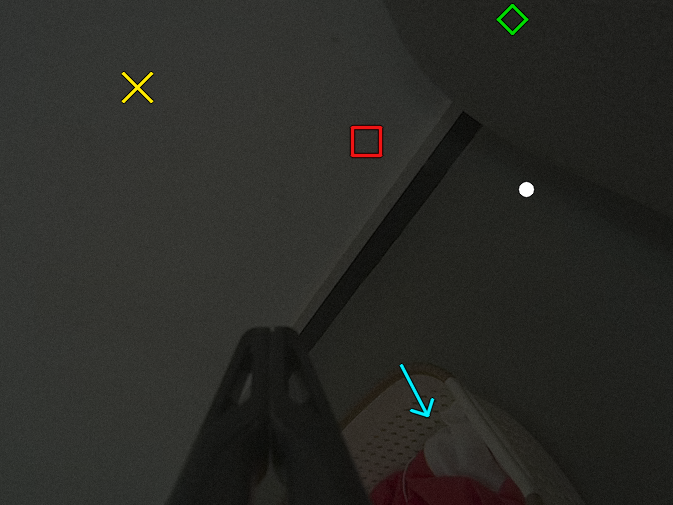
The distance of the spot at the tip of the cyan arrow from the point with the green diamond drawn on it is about 34.6 cm.
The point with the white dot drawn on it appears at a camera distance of 62.5 cm.
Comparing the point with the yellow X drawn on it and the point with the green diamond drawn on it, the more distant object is the point with the yellow X drawn on it.
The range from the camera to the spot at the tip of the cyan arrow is 47.9 cm.
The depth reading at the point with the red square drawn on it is 67.6 cm.
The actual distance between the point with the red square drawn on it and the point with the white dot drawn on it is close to 21.0 cm.
